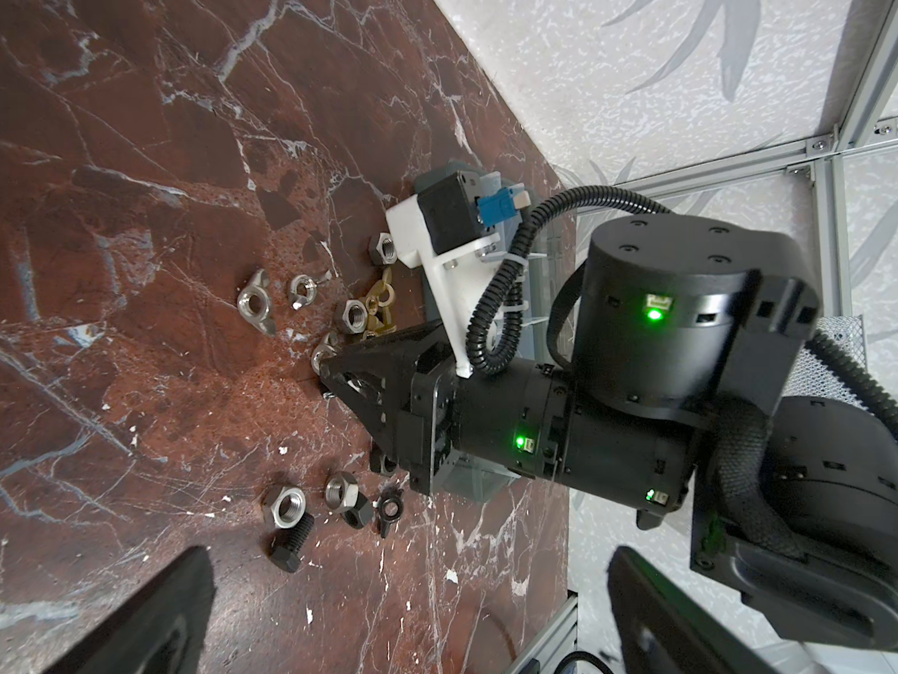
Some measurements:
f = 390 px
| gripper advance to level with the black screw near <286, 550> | 10.4 centimetres |
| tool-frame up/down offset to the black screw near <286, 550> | down 12.7 centimetres |
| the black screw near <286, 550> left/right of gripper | left |
